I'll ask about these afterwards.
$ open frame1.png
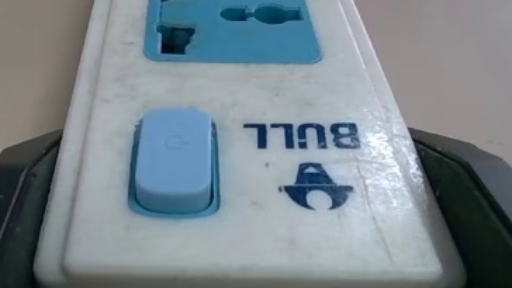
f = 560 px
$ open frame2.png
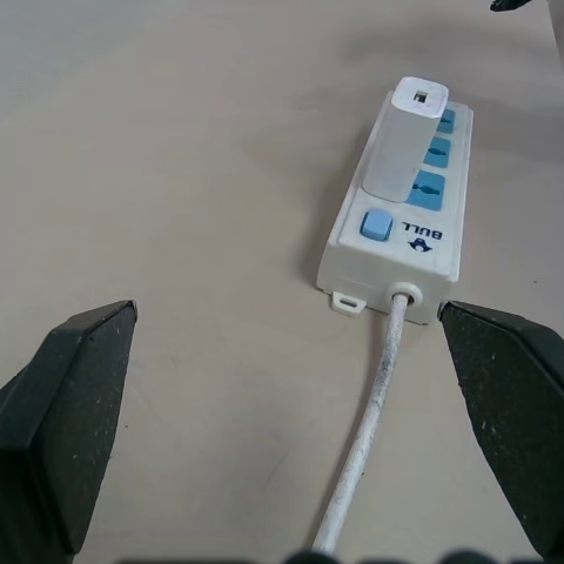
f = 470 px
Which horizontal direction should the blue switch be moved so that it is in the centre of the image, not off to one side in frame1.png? right
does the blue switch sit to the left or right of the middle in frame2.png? right
